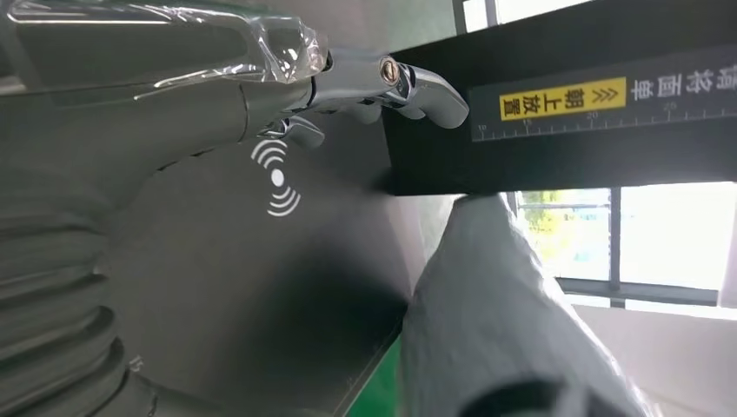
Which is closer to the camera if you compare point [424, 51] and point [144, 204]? Point [144, 204]
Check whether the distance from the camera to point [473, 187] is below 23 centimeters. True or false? False
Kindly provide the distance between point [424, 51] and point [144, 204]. 30.1 centimeters
